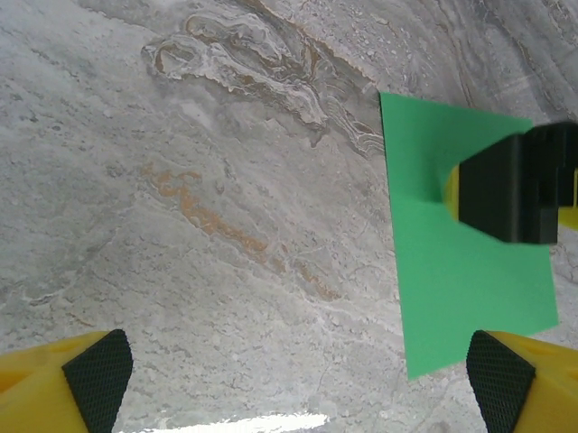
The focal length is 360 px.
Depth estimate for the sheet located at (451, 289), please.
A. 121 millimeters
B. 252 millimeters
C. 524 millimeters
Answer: B.
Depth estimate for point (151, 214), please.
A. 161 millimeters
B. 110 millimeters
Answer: A.
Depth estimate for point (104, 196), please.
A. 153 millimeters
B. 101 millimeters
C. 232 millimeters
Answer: A.
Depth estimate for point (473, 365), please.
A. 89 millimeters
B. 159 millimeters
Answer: A.
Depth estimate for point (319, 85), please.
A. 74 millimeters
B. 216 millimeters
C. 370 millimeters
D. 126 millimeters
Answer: B.
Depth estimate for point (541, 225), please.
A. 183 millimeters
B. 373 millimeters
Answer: A.
